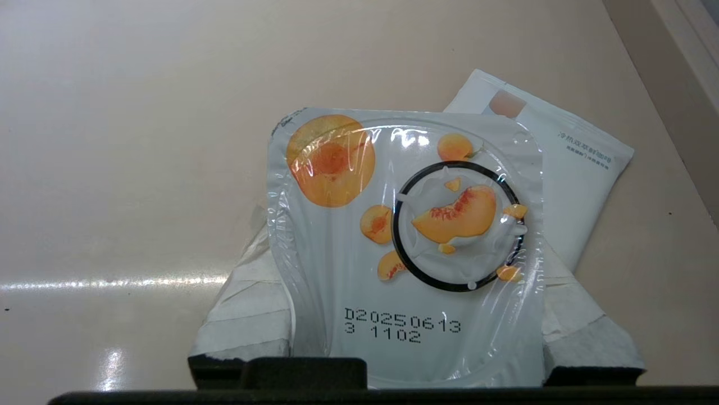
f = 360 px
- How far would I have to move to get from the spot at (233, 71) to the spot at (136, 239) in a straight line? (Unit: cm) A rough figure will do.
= 12
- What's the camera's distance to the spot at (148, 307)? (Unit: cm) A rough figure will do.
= 16
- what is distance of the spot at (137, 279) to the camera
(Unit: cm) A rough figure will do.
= 17
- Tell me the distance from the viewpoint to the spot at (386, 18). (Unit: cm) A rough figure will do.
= 26
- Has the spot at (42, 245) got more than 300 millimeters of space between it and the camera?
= nope
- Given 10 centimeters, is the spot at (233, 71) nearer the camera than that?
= nope
